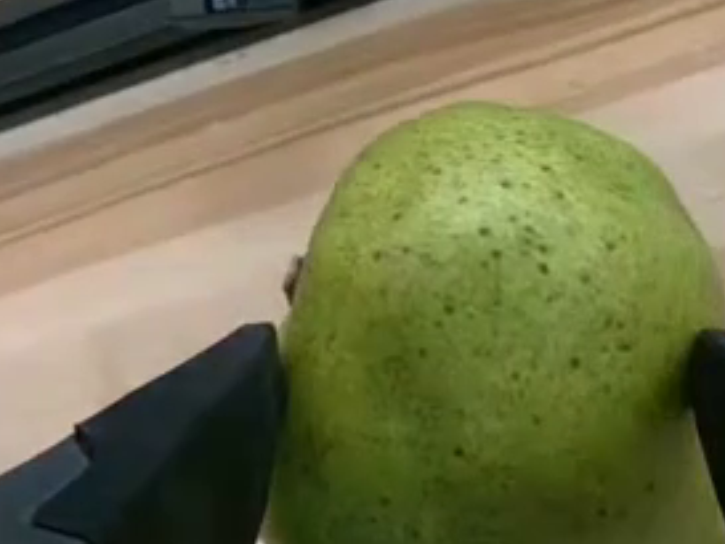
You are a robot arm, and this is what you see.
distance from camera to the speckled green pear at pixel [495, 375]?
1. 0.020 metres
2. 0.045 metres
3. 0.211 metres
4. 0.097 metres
4. 0.097 metres
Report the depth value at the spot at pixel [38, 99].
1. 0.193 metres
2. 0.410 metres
1. 0.193 metres
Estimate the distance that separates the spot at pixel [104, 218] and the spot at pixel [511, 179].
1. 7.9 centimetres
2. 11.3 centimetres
2. 11.3 centimetres
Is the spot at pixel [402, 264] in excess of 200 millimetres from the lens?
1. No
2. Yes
1. No
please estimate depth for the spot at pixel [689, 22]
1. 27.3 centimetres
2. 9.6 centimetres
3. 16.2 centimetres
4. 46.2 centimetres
3. 16.2 centimetres
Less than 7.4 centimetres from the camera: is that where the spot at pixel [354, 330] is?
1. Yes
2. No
2. No
